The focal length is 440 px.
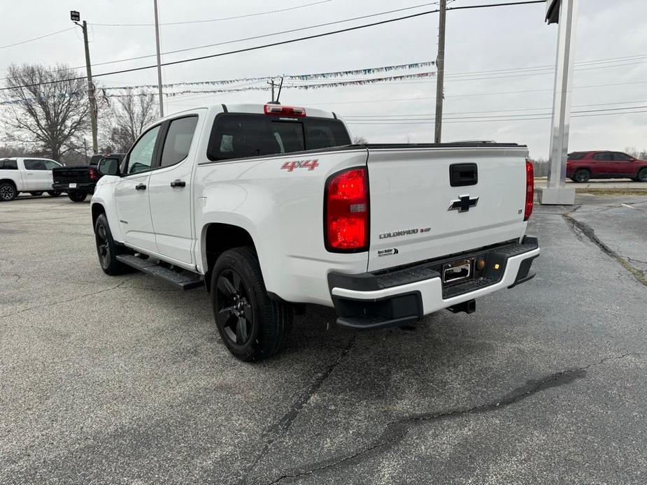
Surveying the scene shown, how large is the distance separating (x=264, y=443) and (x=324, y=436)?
1.10 feet

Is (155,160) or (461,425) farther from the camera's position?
(155,160)

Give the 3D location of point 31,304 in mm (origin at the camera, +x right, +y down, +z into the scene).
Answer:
(-3258, 690, 4930)

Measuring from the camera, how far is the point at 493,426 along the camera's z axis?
253 centimetres

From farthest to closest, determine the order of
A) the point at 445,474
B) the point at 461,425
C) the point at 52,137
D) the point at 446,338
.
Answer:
1. the point at 52,137
2. the point at 446,338
3. the point at 461,425
4. the point at 445,474

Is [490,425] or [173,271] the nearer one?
[490,425]

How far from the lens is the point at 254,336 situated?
3.17 metres

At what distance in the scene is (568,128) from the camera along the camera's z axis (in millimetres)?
13562

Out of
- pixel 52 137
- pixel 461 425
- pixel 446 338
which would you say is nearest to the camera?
pixel 461 425

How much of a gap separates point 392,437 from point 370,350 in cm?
114

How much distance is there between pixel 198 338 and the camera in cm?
390

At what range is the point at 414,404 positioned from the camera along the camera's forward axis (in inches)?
110

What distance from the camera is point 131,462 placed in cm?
228

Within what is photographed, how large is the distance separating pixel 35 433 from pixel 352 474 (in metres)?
1.82

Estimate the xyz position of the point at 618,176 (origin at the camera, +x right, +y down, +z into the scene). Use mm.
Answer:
(15721, -3521, 23562)

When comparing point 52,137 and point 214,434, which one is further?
point 52,137

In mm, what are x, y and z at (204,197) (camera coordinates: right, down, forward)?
(-953, -362, 3545)

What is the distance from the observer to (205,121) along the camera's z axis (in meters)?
3.80

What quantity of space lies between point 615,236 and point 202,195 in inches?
322

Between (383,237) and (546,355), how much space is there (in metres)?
1.87

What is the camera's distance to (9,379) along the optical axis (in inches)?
125

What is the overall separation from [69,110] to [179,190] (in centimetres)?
4826

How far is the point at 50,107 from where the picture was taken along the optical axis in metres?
43.2
